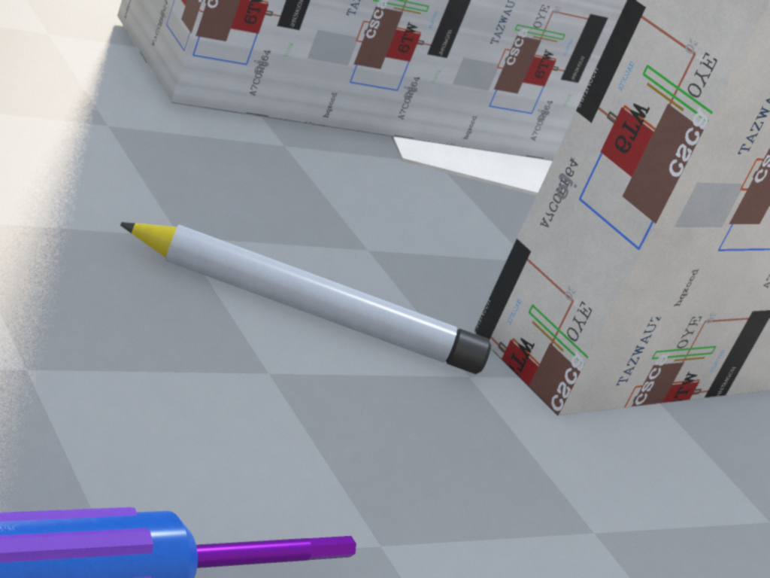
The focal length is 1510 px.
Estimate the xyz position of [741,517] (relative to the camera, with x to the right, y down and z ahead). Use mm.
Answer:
(85, 55, 362)

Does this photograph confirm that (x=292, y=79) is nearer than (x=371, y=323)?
No

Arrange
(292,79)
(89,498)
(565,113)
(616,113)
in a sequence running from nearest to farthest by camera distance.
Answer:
(89,498), (616,113), (292,79), (565,113)

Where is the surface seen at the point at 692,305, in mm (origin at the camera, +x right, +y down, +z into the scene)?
(77, 4, 376)

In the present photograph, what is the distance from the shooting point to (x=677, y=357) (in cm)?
38.7

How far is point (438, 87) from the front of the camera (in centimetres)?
48.1

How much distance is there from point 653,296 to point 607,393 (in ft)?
0.098

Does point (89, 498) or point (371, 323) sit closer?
point (89, 498)

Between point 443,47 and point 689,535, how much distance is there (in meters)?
0.190

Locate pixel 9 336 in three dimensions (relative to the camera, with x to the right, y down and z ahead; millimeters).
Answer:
(-79, 10, 316)

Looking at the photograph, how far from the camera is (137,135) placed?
0.421 meters

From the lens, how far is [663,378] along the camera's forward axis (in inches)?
15.32

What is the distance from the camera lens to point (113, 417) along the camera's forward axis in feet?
1.001

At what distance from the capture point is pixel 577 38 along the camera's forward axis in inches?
19.39

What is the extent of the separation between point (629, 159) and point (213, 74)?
0.146m

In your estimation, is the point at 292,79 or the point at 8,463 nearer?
the point at 8,463

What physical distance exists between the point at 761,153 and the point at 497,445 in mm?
92

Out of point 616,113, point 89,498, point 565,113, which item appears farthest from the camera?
point 565,113

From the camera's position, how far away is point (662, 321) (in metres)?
0.372

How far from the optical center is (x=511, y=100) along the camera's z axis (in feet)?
1.628

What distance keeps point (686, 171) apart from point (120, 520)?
6.17 inches

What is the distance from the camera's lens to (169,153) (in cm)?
41.9

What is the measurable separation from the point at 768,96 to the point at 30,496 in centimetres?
18.4
